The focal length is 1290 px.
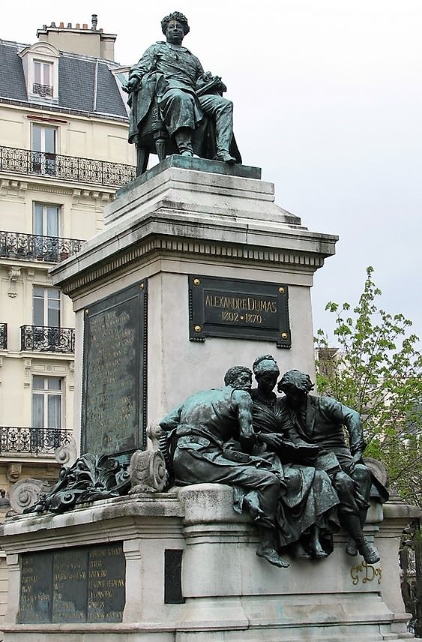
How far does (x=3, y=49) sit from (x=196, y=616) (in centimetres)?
3392

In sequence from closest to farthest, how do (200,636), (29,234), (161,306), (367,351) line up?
(200,636)
(161,306)
(367,351)
(29,234)

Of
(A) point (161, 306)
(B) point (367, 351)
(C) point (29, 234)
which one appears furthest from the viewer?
(C) point (29, 234)

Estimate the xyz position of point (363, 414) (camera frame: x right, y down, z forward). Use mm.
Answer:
(3521, 2159, 29781)

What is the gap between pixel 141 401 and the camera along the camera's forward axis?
38.9ft

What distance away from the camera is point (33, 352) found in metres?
37.9

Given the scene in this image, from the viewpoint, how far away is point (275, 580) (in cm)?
1057

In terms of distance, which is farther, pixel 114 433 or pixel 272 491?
pixel 114 433

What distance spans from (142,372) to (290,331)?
156 cm

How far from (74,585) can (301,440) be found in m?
2.45

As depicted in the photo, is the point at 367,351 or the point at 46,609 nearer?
the point at 46,609

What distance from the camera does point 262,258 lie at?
12.5 meters

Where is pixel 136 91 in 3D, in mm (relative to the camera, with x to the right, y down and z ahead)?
(-787, -2436, 13648)

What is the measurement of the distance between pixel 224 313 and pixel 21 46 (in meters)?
32.2

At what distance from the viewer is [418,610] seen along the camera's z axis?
31.5m

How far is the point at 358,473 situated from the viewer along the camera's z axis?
11.0m

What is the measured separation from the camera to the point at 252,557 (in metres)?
10.4

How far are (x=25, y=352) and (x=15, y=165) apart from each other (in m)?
5.76

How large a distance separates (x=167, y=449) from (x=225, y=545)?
1.11 meters

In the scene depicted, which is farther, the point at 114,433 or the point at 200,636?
the point at 114,433

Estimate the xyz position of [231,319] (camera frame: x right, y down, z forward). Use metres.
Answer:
(0.19, -0.01, 12.12)

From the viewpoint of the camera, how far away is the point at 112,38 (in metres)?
45.2

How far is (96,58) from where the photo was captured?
43500 millimetres
